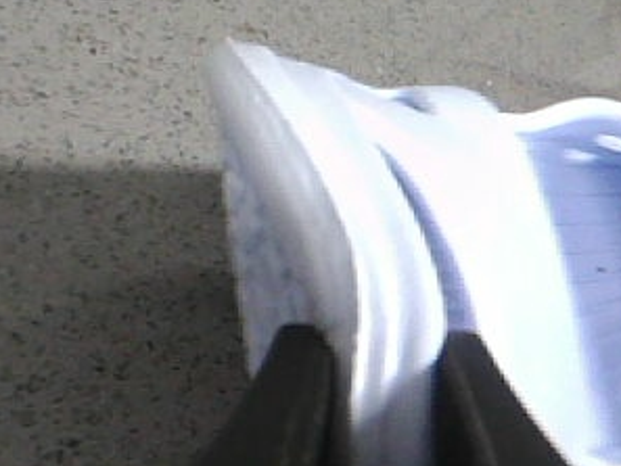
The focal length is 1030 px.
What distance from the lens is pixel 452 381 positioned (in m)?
0.102

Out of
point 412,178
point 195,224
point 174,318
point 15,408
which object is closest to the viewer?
point 412,178

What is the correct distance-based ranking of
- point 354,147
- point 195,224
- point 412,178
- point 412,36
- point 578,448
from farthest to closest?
1. point 412,36
2. point 195,224
3. point 578,448
4. point 412,178
5. point 354,147

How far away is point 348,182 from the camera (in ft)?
0.374

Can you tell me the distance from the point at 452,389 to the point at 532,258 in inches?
4.87

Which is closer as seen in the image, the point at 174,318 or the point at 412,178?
the point at 412,178

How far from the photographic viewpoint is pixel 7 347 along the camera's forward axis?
10.56 inches

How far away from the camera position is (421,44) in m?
0.493

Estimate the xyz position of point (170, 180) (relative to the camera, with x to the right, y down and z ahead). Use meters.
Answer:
(-0.045, -0.017, 0.332)

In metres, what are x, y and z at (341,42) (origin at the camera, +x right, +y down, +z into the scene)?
(0.013, -0.082, 0.441)

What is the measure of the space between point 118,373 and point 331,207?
189 millimetres

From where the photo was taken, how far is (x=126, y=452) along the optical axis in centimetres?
28.1

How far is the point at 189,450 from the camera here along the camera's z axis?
11.59 inches

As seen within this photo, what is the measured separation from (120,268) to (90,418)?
0.150 feet

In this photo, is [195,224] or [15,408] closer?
[15,408]

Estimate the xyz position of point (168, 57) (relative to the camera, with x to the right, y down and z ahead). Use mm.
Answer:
(-49, -61, 356)

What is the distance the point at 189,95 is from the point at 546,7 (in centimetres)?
34.9

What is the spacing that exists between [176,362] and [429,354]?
0.205 meters

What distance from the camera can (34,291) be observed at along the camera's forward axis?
280 mm

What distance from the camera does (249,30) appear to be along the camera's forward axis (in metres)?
0.397

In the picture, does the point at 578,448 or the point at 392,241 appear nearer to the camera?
the point at 392,241

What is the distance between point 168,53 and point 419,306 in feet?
0.873

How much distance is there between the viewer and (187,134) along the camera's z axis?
1.138ft
